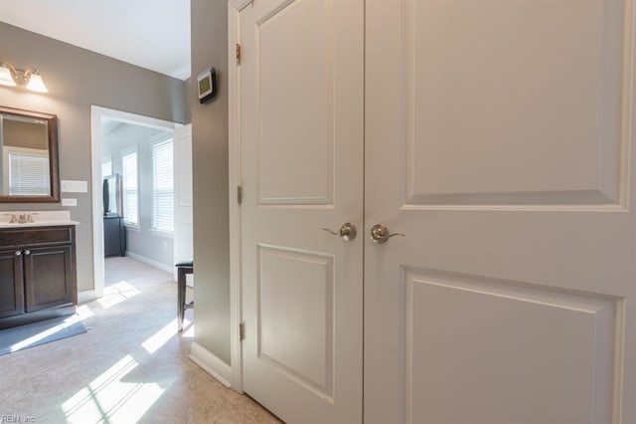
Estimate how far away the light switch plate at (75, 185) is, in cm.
308.8
